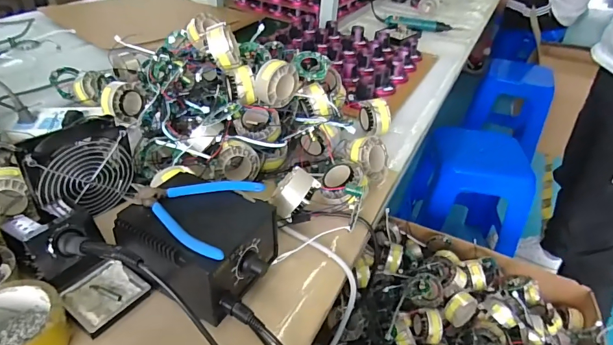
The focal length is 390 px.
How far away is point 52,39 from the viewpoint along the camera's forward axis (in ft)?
3.286

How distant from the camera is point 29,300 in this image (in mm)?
386

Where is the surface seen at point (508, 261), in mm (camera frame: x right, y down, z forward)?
(485, 214, 978)

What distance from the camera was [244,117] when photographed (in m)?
0.582

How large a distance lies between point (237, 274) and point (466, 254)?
0.768 m

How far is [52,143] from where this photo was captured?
46.4 centimetres

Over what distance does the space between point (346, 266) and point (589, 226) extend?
2.681ft

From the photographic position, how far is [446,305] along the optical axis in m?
0.822

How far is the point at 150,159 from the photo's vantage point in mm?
624

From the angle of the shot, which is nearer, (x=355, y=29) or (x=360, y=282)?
(x=360, y=282)

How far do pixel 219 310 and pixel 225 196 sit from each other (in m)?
0.125

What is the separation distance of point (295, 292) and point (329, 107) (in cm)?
30.3

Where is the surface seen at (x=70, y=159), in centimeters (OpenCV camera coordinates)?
(-28.3, -1.5, 46.1)

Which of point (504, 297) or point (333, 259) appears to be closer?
point (333, 259)

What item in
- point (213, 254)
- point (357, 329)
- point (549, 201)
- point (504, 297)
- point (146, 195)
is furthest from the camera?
point (549, 201)

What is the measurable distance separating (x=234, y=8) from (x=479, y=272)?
120.5 cm

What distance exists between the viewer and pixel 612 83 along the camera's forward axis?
93.5 cm

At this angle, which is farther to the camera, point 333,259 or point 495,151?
point 495,151

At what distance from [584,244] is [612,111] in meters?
0.332

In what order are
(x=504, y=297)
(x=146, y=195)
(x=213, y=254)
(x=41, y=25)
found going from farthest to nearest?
1. (x=41, y=25)
2. (x=504, y=297)
3. (x=146, y=195)
4. (x=213, y=254)

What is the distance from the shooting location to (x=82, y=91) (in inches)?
28.55

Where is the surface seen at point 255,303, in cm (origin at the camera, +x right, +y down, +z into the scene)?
(-5.7, 14.6, 44.3)

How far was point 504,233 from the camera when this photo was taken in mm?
1315
